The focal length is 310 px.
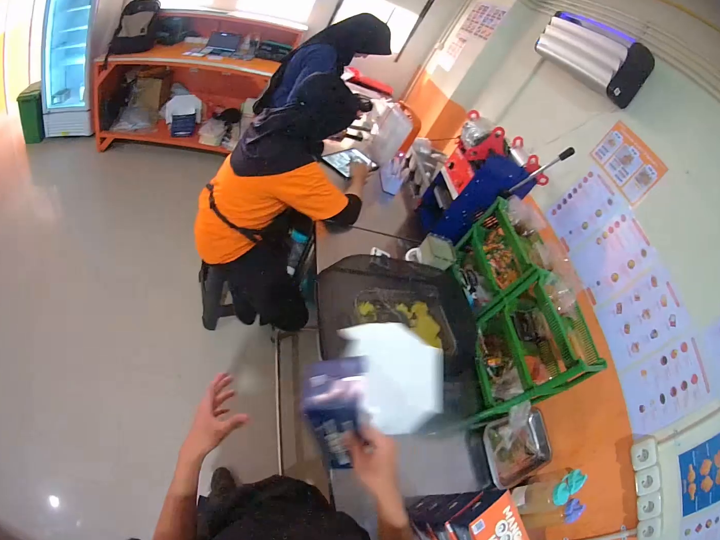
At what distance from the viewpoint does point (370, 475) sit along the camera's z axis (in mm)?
382

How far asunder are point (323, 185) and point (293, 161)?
0.125 m

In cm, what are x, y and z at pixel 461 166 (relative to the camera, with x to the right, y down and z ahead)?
(36.1, -37.4, 104.0)

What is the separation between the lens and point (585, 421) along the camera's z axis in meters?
0.809

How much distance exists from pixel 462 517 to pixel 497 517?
0.242ft

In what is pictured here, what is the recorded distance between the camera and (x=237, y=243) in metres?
1.056

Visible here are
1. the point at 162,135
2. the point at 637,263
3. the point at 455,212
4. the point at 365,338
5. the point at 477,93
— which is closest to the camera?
the point at 365,338

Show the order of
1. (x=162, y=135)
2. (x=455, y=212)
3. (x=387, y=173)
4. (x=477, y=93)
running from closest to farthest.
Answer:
(x=455, y=212)
(x=387, y=173)
(x=477, y=93)
(x=162, y=135)

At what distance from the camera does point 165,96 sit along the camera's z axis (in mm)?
1952

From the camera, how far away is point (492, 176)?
3.281ft

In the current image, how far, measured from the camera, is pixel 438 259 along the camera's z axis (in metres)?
1.001

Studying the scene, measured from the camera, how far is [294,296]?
1.534m

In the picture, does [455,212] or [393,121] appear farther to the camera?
[393,121]

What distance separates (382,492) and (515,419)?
551 mm

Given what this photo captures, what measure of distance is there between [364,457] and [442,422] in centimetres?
51.3

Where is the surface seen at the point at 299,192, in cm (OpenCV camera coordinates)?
(-18.4, -24.0, 92.9)

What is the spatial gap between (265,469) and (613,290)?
1.474m

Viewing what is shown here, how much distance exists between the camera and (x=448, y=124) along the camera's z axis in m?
1.624

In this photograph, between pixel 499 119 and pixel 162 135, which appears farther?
pixel 162 135

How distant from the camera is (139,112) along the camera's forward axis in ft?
5.914

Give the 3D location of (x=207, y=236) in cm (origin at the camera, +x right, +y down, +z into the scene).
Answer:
(-56.0, -12.9, 105.4)

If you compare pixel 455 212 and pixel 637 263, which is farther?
pixel 455 212

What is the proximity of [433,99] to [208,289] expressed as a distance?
5.635 feet
